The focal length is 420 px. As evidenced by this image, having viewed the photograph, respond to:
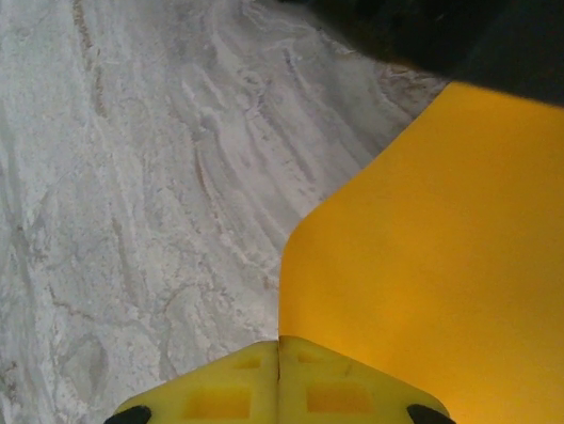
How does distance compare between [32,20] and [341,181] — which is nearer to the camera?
[341,181]

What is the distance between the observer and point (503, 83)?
0.198 ft

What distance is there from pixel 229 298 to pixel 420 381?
0.234 ft

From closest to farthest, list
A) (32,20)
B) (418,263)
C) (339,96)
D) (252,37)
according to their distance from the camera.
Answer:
1. (418,263)
2. (339,96)
3. (252,37)
4. (32,20)

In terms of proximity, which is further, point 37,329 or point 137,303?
point 37,329

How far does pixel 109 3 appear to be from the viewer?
0.239 metres

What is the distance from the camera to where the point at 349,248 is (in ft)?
0.442

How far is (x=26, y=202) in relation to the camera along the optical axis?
0.254 metres

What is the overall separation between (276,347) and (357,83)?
9.4 centimetres

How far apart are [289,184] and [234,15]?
85mm

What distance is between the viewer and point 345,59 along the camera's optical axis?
5.71 inches

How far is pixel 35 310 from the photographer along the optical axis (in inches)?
8.95

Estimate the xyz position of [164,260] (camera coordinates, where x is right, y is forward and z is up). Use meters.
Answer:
(-0.050, 0.178, -0.021)

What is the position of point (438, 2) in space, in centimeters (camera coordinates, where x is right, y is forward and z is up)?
(2.3, 6.0, 3.1)

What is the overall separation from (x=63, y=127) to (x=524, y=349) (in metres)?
0.251

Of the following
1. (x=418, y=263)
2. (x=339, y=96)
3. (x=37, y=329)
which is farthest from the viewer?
(x=37, y=329)

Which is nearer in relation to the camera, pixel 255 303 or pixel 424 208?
pixel 424 208

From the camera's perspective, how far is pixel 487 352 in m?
0.111

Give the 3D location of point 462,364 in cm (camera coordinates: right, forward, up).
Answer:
(4.9, 11.4, -4.1)

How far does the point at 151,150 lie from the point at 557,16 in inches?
6.71

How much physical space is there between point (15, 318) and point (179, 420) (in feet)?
0.746

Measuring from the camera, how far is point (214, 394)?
72 millimetres

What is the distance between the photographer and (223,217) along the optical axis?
16.4 centimetres
